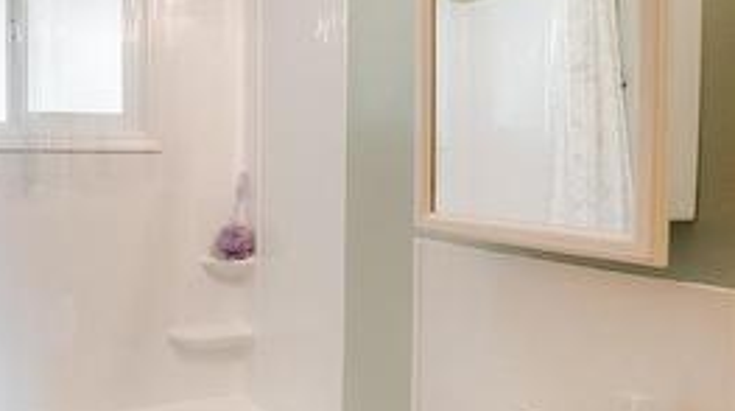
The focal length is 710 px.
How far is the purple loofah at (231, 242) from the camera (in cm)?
267.2
